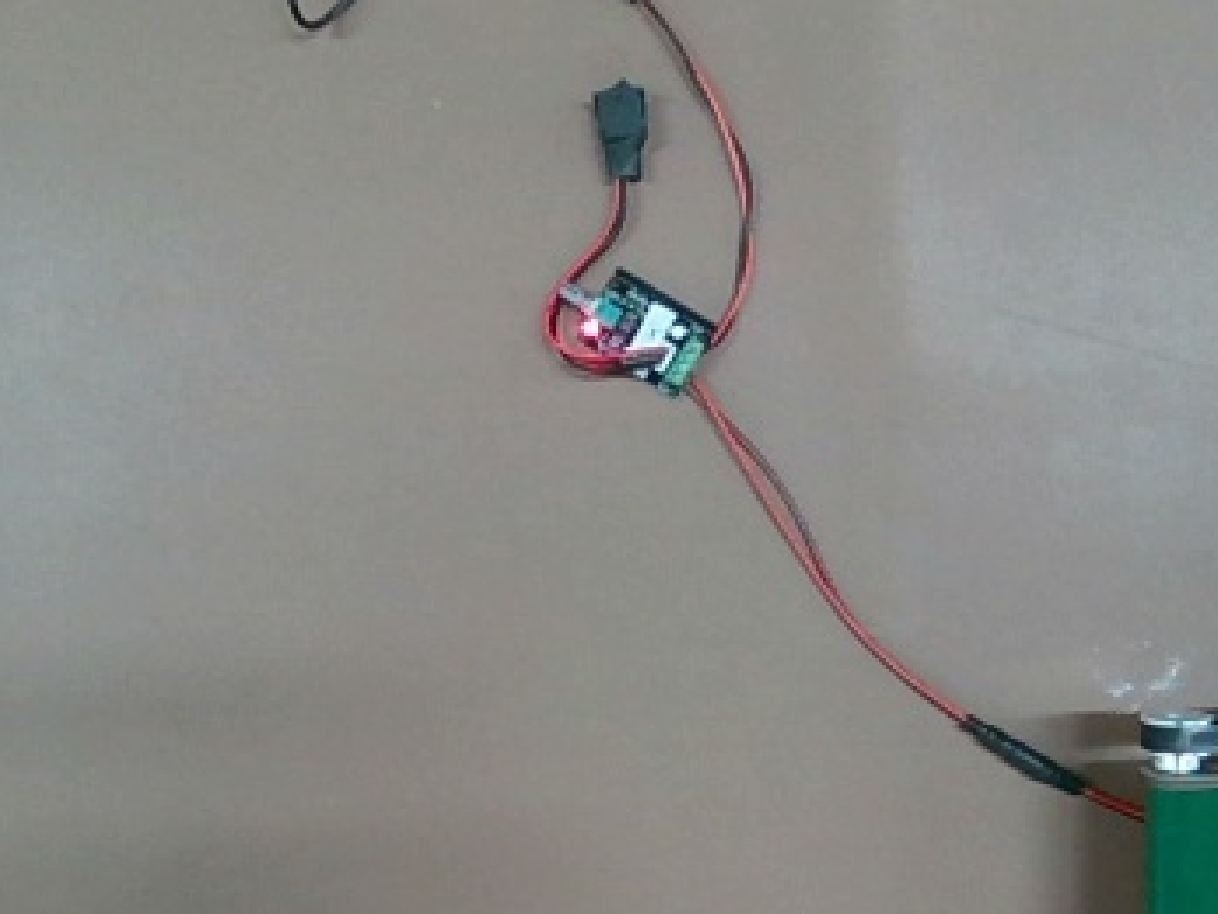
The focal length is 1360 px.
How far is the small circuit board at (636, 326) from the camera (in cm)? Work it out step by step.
Real size ~ 5.0 cm
Endpoints: (596, 303), (699, 363)
Apparent size = sqrt((699 - 596)**2 + (363 - 303)**2) = 119 px
Distance from the camera = focal length * real size / apparent size = 1360 * 5.0 / 119 = 57.1 cm
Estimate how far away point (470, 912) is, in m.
0.608
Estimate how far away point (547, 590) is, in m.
0.591
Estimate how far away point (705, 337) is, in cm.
57.0
